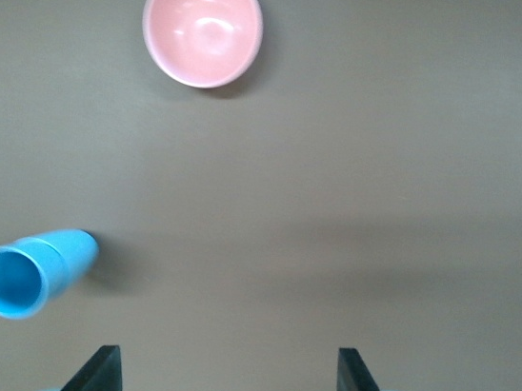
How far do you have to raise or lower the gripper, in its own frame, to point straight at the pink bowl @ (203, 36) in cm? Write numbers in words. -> Twenty-six centimetres up.
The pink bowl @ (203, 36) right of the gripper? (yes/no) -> No.
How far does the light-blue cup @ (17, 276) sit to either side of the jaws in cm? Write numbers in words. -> Twenty-nine centimetres left.
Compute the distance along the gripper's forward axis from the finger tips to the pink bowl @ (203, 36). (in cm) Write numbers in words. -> Thirty-four centimetres.
